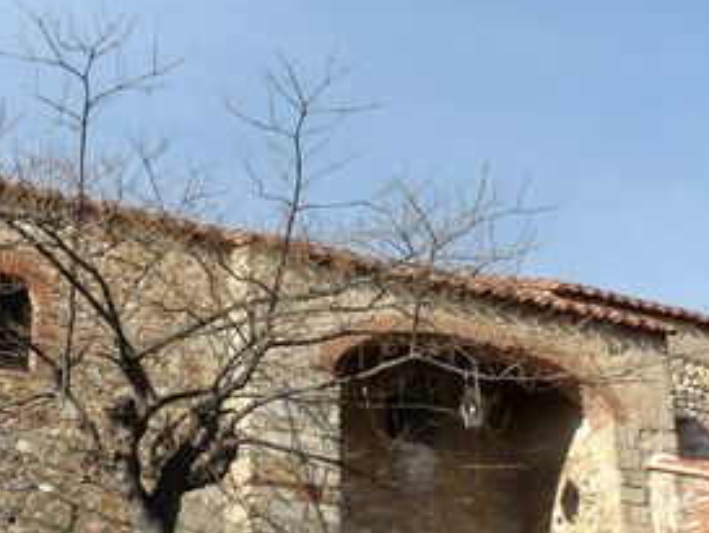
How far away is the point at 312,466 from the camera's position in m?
13.7

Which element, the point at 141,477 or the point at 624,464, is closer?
the point at 141,477

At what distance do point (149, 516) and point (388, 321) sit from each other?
4203mm

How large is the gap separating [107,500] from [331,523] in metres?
2.00

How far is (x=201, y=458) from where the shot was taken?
1182 centimetres

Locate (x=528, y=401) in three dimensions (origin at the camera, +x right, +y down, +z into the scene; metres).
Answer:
(1.92, 1.50, 16.96)

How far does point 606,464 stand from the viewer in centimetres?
1569

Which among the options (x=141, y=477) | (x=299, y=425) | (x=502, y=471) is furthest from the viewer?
(x=502, y=471)

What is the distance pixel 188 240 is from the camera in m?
14.3

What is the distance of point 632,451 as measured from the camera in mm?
15712

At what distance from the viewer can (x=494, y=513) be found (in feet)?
55.1

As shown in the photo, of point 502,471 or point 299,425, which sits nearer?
point 299,425

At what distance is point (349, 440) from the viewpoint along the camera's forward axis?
53.1 ft

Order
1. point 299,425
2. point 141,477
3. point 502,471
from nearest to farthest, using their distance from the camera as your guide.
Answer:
point 141,477 < point 299,425 < point 502,471

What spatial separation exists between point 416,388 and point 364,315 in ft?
8.27

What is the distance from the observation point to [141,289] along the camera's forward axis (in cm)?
1428

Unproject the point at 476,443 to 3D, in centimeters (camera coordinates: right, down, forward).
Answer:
(136, 197, 1700)

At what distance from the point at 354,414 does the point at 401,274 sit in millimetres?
2929

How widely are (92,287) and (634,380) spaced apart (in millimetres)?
5841

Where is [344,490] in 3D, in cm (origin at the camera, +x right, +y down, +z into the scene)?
(-11, 232, 1583)

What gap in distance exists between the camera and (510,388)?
1682cm

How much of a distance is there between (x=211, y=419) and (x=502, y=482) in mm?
6155
